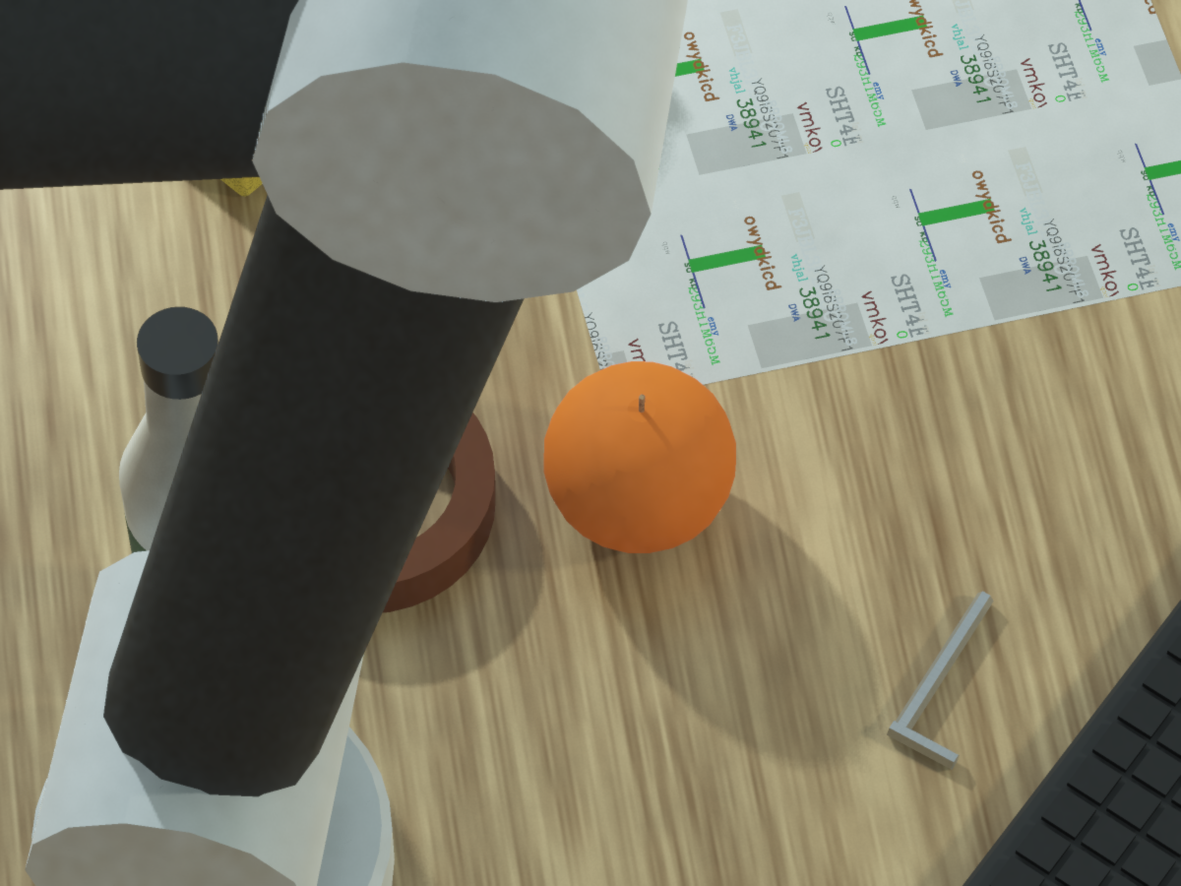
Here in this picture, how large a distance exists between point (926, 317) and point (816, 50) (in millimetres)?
153

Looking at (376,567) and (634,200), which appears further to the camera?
(376,567)

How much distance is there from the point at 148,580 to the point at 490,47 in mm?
407

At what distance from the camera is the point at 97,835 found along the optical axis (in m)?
1.47

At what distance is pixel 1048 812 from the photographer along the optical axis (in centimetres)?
161.6

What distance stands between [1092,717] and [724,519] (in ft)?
0.59

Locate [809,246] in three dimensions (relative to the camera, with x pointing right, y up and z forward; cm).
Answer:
(9.7, 8.7, 178.1)

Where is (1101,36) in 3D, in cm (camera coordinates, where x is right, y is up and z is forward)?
(23.5, 18.7, 184.3)

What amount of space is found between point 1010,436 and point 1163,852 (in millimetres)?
213

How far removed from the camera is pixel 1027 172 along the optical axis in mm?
1803

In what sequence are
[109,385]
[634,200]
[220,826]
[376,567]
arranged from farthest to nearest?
[109,385] > [220,826] > [376,567] > [634,200]

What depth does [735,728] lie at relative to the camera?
1654 millimetres

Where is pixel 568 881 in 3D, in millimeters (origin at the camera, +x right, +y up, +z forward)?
(-9, -177, 1617)

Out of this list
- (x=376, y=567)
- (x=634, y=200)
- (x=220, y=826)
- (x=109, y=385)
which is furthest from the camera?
(x=109, y=385)

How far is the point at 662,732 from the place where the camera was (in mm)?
1653

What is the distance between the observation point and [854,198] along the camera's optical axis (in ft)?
5.89

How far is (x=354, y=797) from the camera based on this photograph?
62.87 inches

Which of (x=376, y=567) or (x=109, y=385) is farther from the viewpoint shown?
(x=109, y=385)

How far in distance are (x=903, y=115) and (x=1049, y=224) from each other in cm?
8.7

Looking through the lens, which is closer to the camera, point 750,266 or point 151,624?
point 151,624

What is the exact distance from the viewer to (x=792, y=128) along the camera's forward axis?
1.81m

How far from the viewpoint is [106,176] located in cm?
112.9

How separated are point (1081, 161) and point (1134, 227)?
0.137 ft
